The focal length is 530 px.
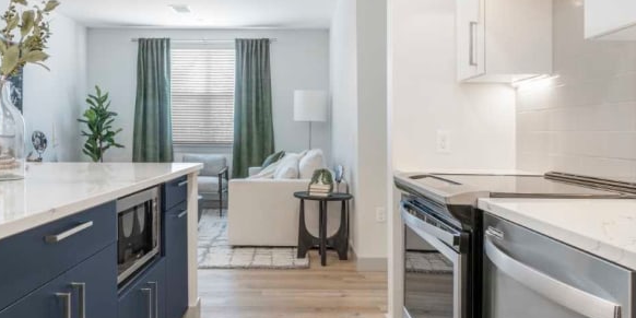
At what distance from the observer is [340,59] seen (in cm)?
561

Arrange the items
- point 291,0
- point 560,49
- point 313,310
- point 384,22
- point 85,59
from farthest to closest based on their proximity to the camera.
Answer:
point 85,59 > point 291,0 > point 384,22 > point 313,310 > point 560,49

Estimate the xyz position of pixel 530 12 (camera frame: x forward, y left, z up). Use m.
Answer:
(2.20, -0.87, 0.61)

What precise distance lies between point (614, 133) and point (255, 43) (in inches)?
248

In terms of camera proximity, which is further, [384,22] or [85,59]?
[85,59]

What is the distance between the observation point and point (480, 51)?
2232mm

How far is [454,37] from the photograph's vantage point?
2557 mm

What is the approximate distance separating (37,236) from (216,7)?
5506mm

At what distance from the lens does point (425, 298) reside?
195cm

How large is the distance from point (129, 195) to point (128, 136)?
6.17m

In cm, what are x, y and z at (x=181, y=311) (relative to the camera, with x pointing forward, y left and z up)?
(278, 72, -81)

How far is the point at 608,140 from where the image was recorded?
186cm

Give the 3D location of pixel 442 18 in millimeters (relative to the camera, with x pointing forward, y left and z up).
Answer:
(2565, -595, 684)

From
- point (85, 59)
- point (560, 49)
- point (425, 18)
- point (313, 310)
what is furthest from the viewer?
point (85, 59)

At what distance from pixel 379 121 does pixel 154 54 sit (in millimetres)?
4640

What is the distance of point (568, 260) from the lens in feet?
3.40

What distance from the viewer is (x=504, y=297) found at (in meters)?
1.37

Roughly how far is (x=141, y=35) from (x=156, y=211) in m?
6.04

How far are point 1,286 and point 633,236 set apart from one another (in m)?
1.18

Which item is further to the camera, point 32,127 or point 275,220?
point 32,127

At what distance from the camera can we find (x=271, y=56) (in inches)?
303

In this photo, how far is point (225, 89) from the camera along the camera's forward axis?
7716mm
